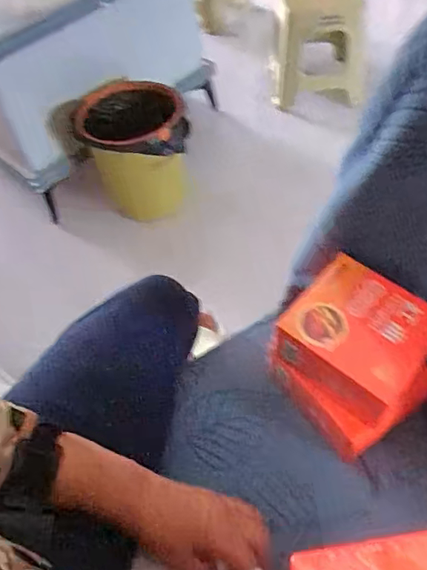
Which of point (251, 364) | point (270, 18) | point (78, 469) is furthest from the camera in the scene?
point (270, 18)

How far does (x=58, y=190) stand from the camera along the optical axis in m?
1.44

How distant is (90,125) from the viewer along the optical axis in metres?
1.46

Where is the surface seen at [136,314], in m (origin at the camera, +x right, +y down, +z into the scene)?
(-0.095, 0.036, 0.639)

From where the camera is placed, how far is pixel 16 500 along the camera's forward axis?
418 millimetres

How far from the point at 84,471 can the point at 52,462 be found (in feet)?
0.09

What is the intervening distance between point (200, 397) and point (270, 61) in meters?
1.48

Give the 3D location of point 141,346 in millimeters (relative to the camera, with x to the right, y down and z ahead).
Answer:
(-90, 78, 650)

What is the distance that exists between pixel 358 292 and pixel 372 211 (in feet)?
0.29

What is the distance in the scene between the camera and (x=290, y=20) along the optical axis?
155.9 cm

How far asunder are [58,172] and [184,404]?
3.163 ft

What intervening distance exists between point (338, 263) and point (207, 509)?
0.919ft

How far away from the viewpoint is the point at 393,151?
0.48 metres

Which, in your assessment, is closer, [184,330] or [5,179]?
[184,330]

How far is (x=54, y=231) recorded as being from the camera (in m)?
2.36

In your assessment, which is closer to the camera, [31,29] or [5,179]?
[31,29]

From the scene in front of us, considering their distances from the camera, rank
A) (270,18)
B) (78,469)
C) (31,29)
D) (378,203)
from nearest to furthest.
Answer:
(78,469), (378,203), (31,29), (270,18)

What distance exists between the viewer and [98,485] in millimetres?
447

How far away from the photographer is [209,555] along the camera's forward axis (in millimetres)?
456

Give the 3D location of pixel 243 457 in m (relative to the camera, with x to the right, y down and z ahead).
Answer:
(0.034, 0.192, 0.576)

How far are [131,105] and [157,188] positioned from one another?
0.755ft

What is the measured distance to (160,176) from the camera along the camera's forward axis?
1380 millimetres

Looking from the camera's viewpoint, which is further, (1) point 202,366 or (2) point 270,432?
(1) point 202,366
